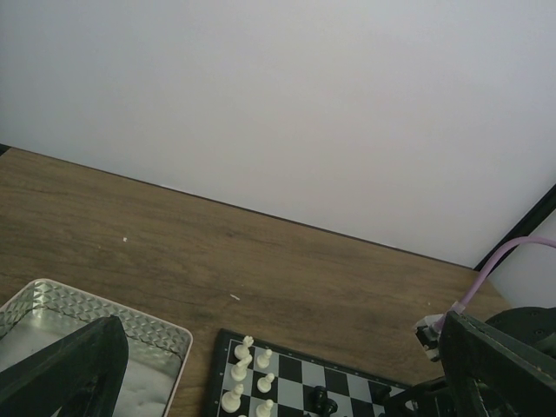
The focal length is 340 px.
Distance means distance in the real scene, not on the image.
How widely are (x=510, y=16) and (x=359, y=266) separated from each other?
0.530m

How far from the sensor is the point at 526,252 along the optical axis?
890mm

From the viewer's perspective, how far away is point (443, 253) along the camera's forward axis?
920 millimetres

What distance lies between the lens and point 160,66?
0.552 m

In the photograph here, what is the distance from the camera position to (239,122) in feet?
2.053

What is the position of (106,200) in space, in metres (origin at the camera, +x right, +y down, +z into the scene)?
(-0.283, -0.018, 0.548)

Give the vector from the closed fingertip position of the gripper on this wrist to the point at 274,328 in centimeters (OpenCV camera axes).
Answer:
(-1.0, 13.0, 38.2)

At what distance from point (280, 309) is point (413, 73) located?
48.6 cm

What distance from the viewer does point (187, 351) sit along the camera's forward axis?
0.346 m

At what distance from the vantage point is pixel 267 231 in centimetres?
66.7

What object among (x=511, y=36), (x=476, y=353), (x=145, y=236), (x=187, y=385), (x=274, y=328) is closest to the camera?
(x=476, y=353)

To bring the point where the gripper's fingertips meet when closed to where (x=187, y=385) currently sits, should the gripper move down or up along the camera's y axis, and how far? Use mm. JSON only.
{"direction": "down", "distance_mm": 152}

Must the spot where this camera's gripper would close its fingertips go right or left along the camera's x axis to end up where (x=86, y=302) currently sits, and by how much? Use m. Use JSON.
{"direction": "left", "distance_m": 0.201}

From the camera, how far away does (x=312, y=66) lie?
0.590m

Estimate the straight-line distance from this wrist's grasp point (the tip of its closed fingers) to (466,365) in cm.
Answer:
4.6

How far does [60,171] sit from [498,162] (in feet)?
2.922

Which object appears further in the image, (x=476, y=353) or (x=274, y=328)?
(x=274, y=328)

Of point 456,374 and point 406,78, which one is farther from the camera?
point 406,78

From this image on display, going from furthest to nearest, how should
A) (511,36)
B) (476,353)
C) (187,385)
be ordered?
(511,36)
(187,385)
(476,353)

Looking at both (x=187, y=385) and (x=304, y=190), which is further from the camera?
(x=304, y=190)

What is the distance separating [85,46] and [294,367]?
558 millimetres

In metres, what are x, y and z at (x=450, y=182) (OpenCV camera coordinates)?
(0.392, -0.067, 0.786)

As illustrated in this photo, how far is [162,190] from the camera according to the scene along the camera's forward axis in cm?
63.4

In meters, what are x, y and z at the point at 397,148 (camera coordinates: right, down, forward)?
(0.243, -0.131, 0.712)

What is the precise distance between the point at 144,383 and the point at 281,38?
526mm

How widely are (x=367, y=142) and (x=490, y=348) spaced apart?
65.5 cm

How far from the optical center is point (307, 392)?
398 millimetres
